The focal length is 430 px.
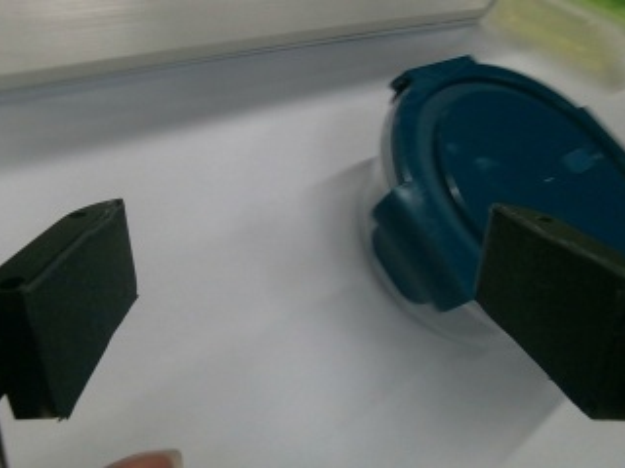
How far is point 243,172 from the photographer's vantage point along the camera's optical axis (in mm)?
229

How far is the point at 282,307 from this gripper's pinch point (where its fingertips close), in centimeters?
10.2

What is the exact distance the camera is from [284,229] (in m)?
0.222

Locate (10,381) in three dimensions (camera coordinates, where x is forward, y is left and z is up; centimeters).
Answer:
(6.7, 5.1, -2.5)

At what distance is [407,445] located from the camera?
192 millimetres

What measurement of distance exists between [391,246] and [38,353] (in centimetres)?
13.4

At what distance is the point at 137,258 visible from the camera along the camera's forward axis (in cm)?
18.6

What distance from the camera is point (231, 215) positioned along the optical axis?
0.214 m

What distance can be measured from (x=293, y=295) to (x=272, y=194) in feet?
0.191

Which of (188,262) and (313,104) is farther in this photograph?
(313,104)

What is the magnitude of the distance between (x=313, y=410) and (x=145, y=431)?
2.74 inches

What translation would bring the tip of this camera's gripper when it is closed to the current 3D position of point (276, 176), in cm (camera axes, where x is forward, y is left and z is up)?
(12.8, 1.6, 2.8)

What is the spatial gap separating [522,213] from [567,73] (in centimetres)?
38.8

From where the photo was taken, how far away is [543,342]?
0.087 metres

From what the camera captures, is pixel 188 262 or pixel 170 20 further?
pixel 170 20

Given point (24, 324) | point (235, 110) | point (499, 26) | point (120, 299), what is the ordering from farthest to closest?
point (499, 26) → point (235, 110) → point (120, 299) → point (24, 324)

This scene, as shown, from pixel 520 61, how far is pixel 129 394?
0.403 meters

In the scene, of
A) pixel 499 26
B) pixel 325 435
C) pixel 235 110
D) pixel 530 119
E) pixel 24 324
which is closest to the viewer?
pixel 24 324

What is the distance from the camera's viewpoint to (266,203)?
0.225 meters

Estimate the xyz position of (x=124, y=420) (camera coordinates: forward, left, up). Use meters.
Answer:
(0.155, 0.072, -0.071)

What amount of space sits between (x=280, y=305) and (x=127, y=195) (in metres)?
0.091

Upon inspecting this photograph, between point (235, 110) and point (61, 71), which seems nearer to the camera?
point (61, 71)

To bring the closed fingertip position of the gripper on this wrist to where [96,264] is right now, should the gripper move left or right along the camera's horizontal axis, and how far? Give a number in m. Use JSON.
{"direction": "left", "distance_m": 0.039}

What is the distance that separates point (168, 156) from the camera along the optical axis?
0.217 m

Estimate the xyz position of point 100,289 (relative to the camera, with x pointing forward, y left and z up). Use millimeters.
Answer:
(84, 44, -11)

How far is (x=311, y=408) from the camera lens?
0.184 m

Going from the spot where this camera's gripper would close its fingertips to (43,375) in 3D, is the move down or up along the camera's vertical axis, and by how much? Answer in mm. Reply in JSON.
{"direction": "down", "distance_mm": 28}
